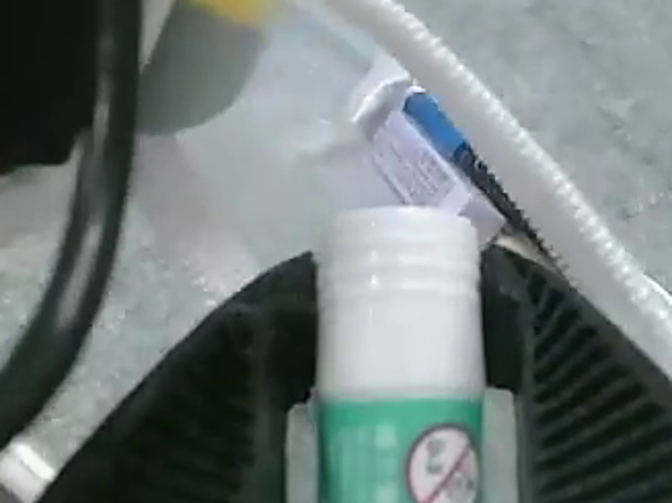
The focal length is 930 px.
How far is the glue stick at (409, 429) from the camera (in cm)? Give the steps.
Actual span ≈ 2.1 cm
Opposite edges: (317, 429), (483, 429)
Span in the image = 483 − 317 = 166 px
Depth = focal length × actual span / span in the image = 930 × 2.1 / 166 = 11.8 cm
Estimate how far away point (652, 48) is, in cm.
36.8
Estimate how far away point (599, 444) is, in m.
0.095
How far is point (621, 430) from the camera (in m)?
0.096
